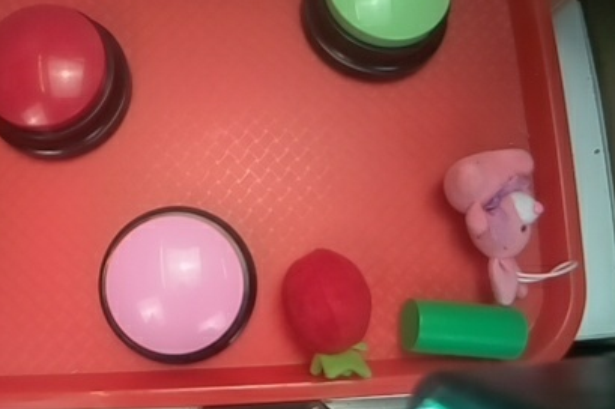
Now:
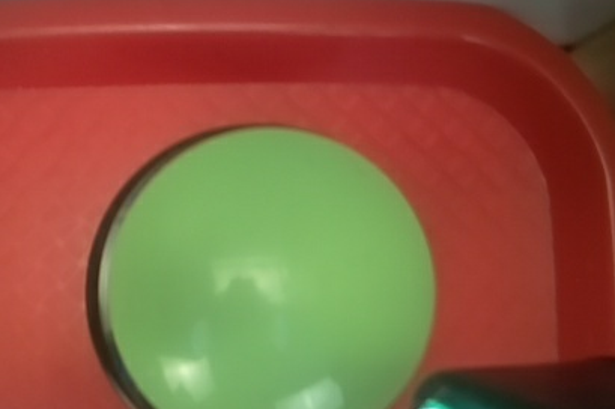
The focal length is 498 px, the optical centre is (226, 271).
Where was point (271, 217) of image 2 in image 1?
out of view
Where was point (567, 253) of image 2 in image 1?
[528, 19]
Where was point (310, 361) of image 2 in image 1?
[417, 19]
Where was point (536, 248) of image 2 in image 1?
[514, 19]
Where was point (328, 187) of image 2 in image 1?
out of view
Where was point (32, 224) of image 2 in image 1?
out of view
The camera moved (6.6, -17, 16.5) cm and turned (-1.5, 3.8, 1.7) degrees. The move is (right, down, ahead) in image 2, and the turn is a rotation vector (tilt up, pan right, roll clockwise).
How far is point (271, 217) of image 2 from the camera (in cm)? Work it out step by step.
Same point in image 1: out of view, so can't triangulate
Depth ≈ 10.7 cm
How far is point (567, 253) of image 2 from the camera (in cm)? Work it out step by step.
Same point in image 1: (528, 19)
Lens distortion: too large to triangulate
Depth ≈ 14.4 cm
